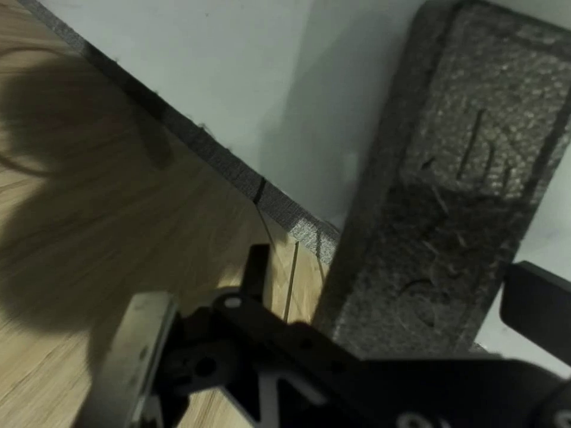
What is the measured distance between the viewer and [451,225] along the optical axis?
0.131 m

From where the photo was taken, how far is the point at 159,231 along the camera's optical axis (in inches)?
28.09

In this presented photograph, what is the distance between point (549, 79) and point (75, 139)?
76.9cm

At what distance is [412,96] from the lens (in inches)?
4.87

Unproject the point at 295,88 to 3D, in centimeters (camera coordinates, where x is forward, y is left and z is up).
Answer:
(15.5, -0.4, 4.5)

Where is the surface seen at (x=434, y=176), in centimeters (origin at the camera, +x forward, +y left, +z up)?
(12.7, -4.4, 1.1)

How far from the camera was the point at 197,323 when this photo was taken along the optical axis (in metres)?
0.112

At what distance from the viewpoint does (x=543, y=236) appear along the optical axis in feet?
0.522

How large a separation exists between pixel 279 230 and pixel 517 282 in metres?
0.985

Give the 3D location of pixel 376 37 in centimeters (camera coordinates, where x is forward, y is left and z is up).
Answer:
(14.7, -3.1, 6.0)

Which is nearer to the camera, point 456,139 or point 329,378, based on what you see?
point 329,378

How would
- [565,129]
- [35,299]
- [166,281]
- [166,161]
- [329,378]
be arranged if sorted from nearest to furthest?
[329,378]
[565,129]
[35,299]
[166,281]
[166,161]

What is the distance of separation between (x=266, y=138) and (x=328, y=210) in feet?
0.116

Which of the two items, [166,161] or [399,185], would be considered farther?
[166,161]

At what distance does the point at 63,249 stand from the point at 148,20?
44.7cm

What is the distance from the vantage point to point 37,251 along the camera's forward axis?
1.641 ft

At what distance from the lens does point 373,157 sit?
143 millimetres

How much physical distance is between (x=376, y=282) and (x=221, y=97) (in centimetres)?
8.4

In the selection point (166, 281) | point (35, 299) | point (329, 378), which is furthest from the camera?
point (166, 281)

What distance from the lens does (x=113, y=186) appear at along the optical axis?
2.378 ft

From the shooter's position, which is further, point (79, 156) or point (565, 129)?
point (79, 156)

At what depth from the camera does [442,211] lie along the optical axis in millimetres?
130

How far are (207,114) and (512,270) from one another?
4.57 inches
